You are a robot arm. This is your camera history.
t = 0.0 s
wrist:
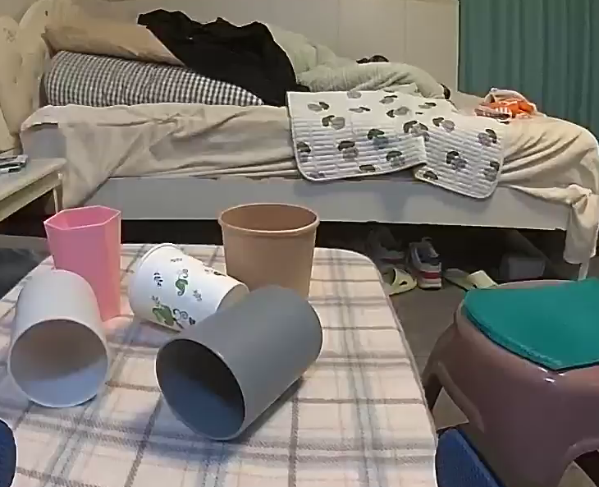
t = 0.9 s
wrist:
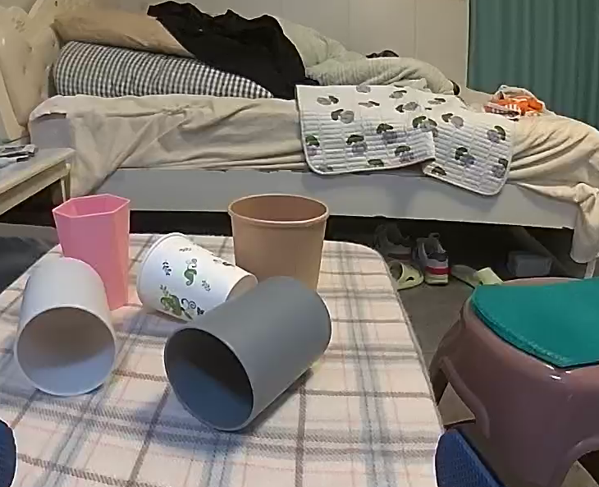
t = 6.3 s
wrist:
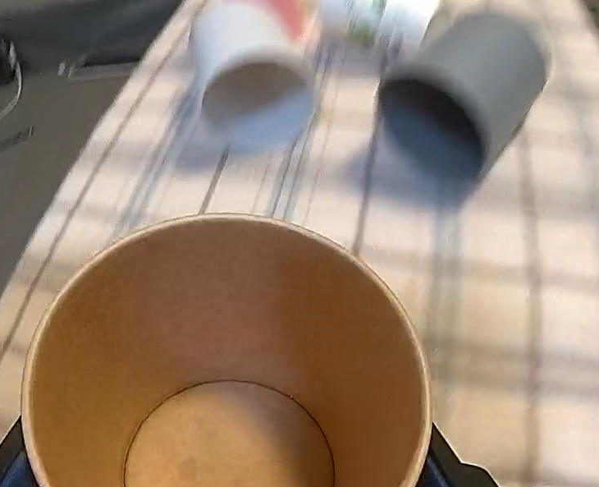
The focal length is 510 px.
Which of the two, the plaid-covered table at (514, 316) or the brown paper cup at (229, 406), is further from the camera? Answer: the plaid-covered table
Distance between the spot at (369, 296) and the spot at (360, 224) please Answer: about 16.4 centimetres
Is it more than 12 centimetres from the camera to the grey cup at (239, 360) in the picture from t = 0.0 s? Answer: yep
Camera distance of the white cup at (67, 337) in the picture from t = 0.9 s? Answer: about 33.8 centimetres
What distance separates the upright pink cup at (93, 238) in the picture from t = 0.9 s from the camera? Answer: about 40.1 centimetres
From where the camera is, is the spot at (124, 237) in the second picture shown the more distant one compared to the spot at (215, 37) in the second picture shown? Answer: nope
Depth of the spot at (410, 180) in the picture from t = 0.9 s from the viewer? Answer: about 152.3 centimetres
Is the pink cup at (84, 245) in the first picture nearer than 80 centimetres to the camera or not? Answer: yep
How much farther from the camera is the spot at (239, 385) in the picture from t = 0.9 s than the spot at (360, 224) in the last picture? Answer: 6.5 centimetres
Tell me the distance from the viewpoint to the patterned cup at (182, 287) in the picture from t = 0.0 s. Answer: about 39.0 centimetres
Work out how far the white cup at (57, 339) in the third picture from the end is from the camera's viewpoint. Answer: about 33.4 centimetres
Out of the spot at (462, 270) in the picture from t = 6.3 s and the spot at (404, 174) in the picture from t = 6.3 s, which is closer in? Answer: the spot at (462, 270) in the picture from t = 6.3 s
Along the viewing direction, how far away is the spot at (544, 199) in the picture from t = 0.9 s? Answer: about 153.4 centimetres
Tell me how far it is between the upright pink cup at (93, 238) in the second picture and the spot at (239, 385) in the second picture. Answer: about 18.0 centimetres
